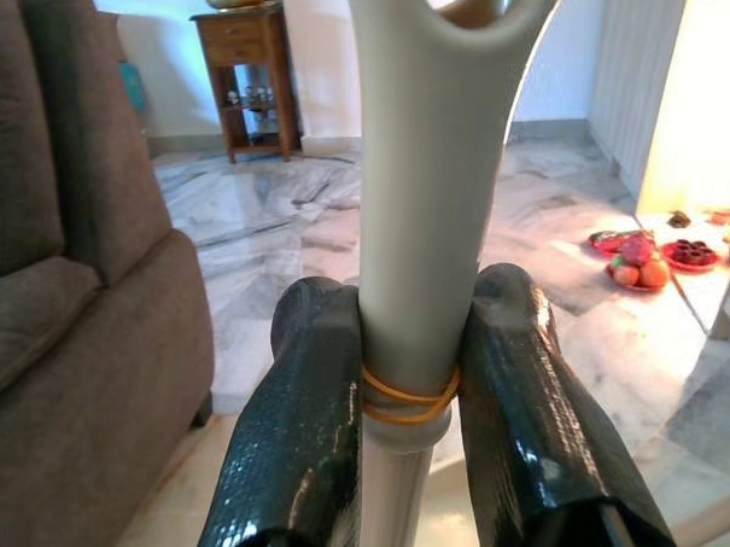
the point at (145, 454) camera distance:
79cm.
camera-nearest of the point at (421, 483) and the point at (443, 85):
The point at (443, 85).
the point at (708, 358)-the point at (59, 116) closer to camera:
The point at (59, 116).
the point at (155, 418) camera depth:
81cm.
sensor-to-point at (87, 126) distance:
76cm.
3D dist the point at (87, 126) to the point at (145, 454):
52cm.
